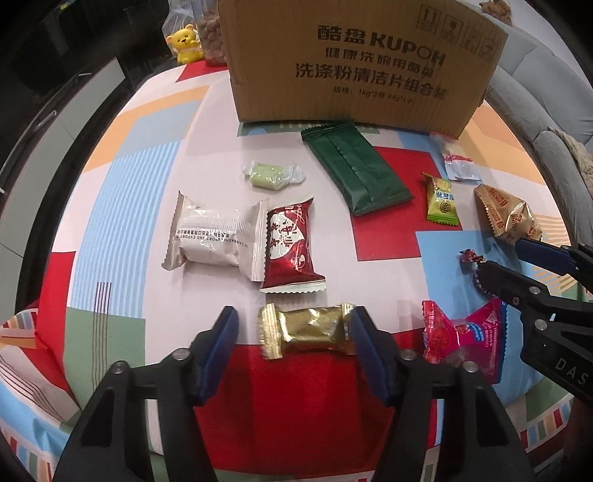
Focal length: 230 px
A string stretched from the spot at (144, 200) to the spot at (393, 314) would measure 21 cm.
For the spot at (410, 132) versus the spot at (265, 188), closer to the camera is the spot at (265, 188).
The spot at (439, 131) appears at a camera distance of 18 cm.
The distance separating the spot at (265, 188) and the spot at (446, 211) is roughly 14 cm.
The 3D distance between the spot at (410, 132) and the spot at (141, 289) comes to 28 cm.
The camera sees the spot at (144, 200) at a depth of 16 cm.
Seen from the camera, the spot at (393, 314) lies at a depth of 13 cm.
The range from the camera to the spot at (446, 211) is 15 cm.
